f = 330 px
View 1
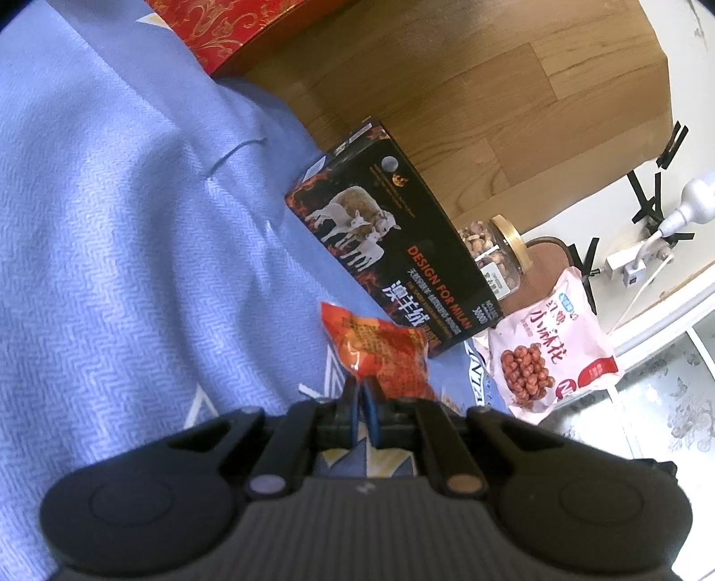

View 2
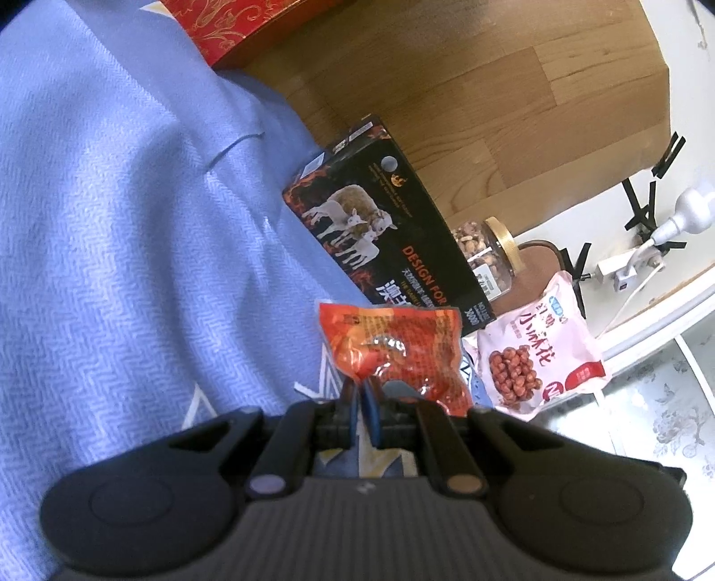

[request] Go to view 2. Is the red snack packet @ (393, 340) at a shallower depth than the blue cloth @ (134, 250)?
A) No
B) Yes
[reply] A
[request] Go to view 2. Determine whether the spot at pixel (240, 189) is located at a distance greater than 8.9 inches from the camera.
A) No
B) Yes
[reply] A
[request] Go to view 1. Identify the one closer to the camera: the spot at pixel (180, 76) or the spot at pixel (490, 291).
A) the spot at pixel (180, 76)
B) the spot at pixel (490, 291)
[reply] A
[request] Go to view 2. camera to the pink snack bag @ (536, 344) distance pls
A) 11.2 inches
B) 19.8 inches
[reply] B
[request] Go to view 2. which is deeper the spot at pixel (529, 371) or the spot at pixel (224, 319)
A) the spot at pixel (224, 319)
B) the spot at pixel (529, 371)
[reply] B
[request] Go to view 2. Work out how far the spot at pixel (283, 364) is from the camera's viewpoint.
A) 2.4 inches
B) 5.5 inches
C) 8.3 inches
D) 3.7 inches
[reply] B
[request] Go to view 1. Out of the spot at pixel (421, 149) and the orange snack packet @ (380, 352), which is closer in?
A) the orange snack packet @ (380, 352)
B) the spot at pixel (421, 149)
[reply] A
